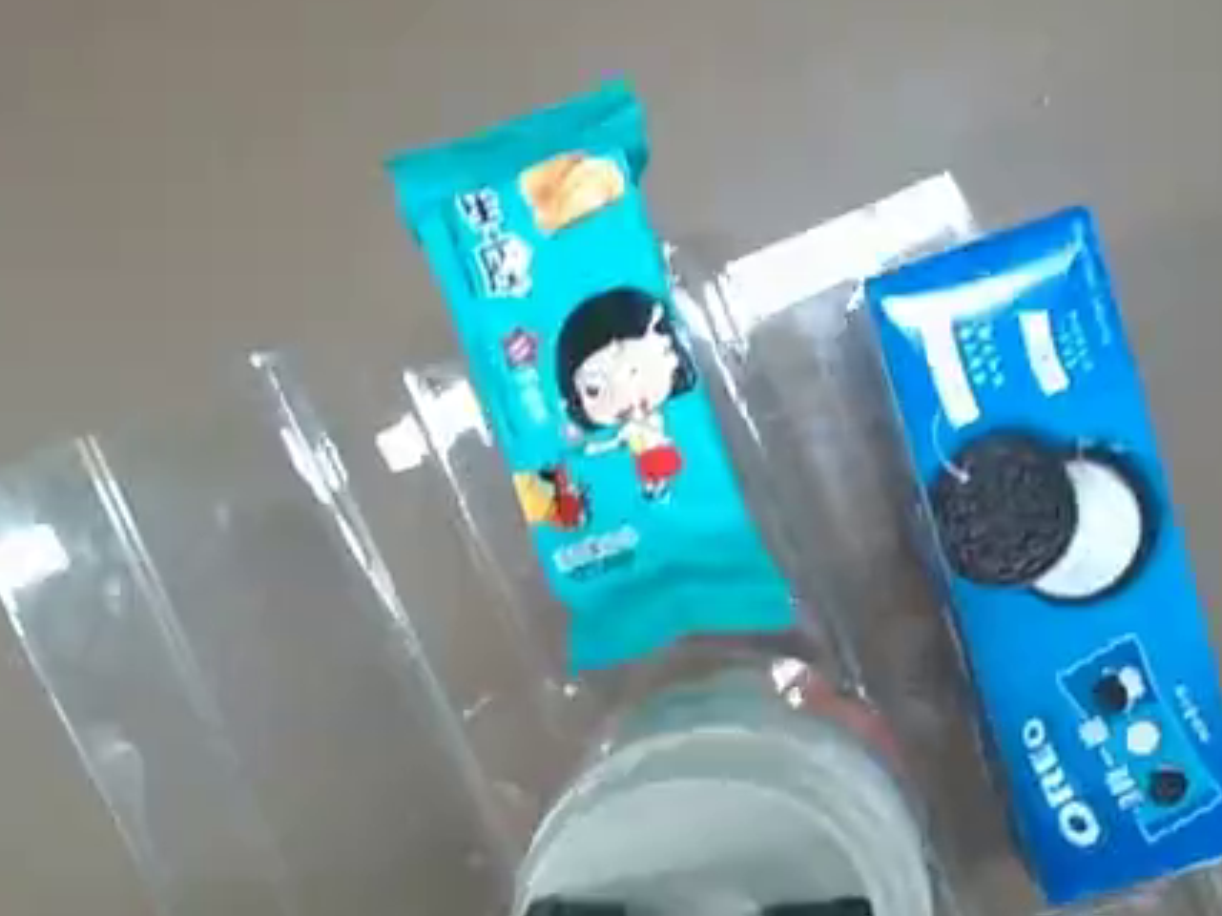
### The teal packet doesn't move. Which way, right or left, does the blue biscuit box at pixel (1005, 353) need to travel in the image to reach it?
left

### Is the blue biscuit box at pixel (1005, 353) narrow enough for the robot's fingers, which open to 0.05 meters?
No.

